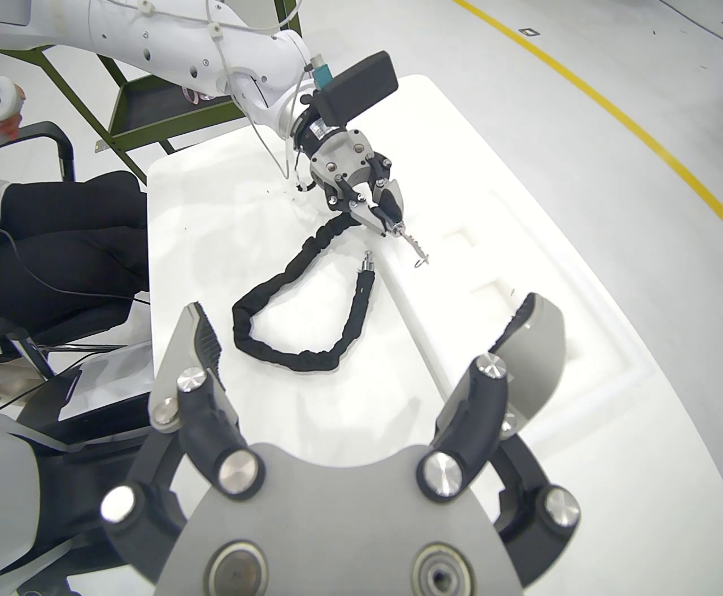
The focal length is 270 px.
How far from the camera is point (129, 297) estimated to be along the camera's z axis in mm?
540

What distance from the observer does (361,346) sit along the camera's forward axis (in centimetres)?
34.2

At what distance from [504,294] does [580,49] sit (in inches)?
99.91

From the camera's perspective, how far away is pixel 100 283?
19.82 inches

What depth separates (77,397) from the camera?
575mm

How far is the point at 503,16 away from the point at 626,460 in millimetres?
2935

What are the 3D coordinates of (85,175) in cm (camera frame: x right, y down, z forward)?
(-155.0, -68.5, 153.0)

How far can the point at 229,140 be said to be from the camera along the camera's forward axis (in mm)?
520

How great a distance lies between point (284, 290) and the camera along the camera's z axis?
383 mm

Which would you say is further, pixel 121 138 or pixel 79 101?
pixel 121 138

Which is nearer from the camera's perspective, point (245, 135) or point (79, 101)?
point (245, 135)

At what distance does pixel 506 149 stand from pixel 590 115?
634 millimetres

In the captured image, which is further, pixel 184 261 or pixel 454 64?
pixel 454 64

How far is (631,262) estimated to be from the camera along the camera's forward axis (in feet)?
3.22

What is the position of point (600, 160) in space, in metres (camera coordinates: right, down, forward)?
(1.256, -0.637, 1.208)

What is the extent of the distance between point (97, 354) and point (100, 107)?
7.060 feet

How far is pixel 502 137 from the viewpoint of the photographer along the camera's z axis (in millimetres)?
1313

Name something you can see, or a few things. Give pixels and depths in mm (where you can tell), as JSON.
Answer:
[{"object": "small metal pin", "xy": [369, 261], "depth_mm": 365}, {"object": "black sleeved chain", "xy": [294, 358]}]
